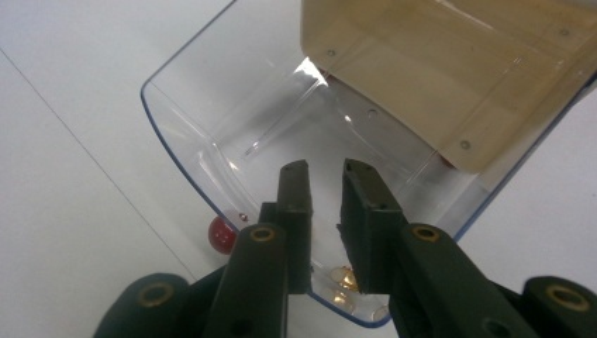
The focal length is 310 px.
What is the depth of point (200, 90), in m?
0.198
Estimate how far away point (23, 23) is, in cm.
23.1
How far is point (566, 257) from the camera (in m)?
0.148
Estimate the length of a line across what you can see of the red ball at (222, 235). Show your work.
Actual span: about 1.1 cm
Opposite edges: (212, 246), (230, 228)
Span in the image = sqrt((230 - 212)^2 + (246 - 228)^2) = 25 px
